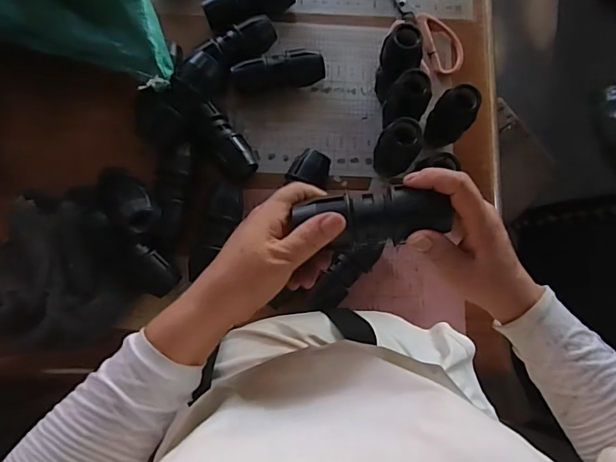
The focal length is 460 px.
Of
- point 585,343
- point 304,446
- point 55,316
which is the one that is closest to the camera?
point 304,446

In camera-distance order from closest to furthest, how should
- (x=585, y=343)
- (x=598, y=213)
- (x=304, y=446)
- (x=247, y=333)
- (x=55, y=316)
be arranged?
(x=304, y=446) → (x=585, y=343) → (x=247, y=333) → (x=55, y=316) → (x=598, y=213)

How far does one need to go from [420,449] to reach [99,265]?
1.374 feet

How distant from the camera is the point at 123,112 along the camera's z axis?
1.866ft

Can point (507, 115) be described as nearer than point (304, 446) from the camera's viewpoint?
No

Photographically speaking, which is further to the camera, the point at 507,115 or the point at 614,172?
the point at 614,172

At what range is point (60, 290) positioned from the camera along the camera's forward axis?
525 millimetres

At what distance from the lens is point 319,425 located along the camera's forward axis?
297 mm

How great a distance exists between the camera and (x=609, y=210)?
0.89 m

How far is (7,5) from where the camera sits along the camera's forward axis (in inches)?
20.64

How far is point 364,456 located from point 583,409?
184 millimetres

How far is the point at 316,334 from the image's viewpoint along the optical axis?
42.4cm

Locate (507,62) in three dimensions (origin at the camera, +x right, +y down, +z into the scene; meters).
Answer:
(0.646, -0.544, 1.436)

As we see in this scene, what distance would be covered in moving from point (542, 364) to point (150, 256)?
421 millimetres

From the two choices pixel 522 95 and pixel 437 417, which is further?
pixel 522 95

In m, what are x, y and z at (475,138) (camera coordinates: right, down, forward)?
(0.222, -0.122, 0.592)

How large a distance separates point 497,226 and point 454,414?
13.4 centimetres

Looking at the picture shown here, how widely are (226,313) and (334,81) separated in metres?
0.39

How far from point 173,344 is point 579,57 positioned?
5.706ft

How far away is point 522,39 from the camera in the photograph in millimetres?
1443

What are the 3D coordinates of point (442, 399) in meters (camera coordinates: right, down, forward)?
(0.089, 0.111, 0.295)

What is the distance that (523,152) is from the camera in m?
1.01

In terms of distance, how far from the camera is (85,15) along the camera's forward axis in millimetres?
524
